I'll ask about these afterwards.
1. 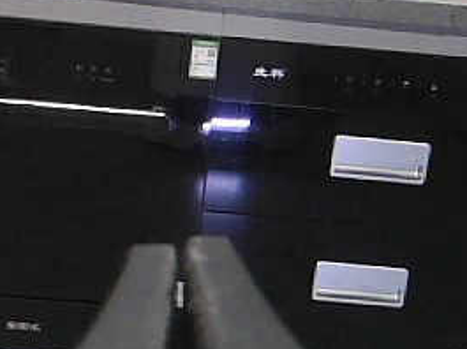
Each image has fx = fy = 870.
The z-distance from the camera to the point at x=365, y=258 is 160 centimeters.
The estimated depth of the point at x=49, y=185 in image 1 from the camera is 149 centimeters.
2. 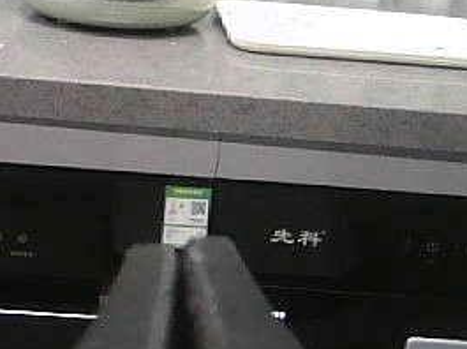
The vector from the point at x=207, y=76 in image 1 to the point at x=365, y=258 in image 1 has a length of 44 centimeters.
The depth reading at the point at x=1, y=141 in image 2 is 81 centimeters.
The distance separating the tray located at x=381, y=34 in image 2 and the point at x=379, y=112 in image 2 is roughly 32 centimeters.
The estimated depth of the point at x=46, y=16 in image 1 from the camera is 139 centimeters.
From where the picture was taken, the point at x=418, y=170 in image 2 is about 86 centimeters away.
